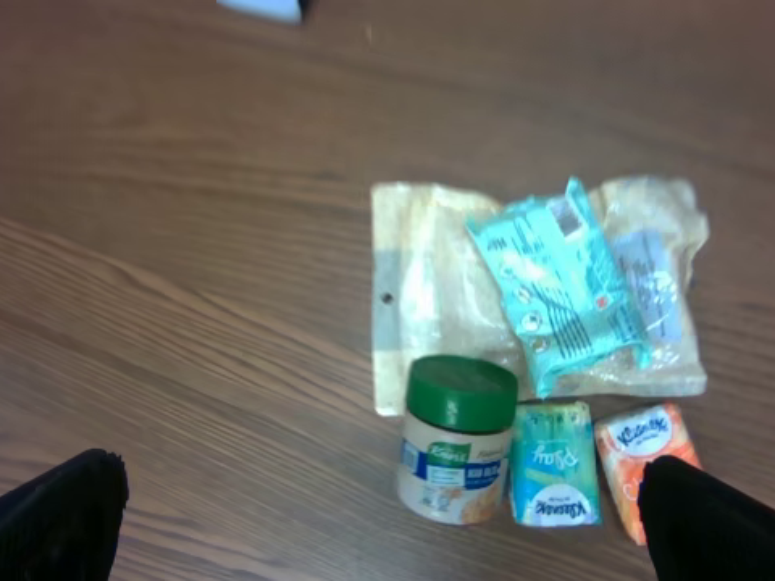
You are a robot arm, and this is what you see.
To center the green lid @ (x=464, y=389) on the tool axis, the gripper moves 38 mm to the right and 99 mm down.
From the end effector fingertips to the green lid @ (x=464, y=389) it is 197 mm.
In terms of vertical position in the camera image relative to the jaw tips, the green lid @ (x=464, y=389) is further up.
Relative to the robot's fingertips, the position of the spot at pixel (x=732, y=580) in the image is lower.
